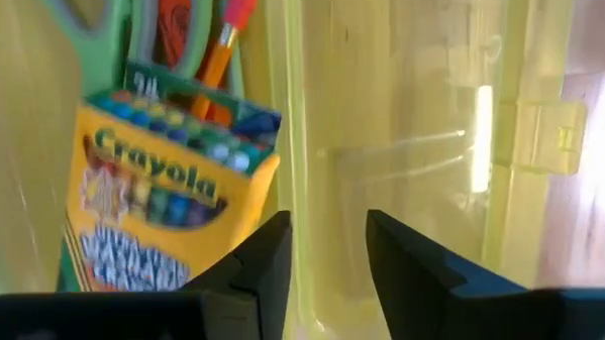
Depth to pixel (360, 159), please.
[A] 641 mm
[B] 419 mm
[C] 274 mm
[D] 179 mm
[D] 179 mm
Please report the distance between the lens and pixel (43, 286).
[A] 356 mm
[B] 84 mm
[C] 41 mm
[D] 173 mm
[D] 173 mm
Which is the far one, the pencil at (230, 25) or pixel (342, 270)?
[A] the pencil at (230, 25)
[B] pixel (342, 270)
[B] pixel (342, 270)
